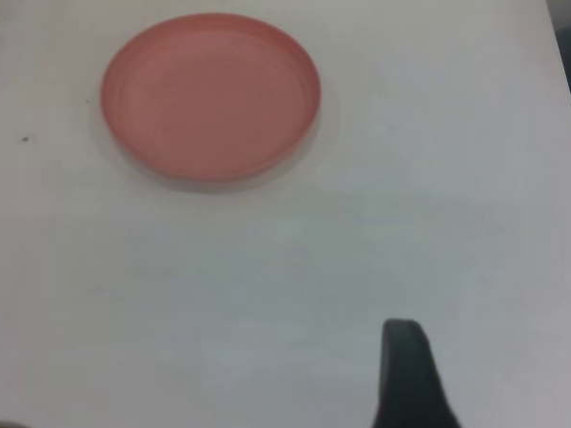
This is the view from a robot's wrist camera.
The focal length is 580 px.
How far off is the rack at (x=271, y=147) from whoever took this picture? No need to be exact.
no rack visible
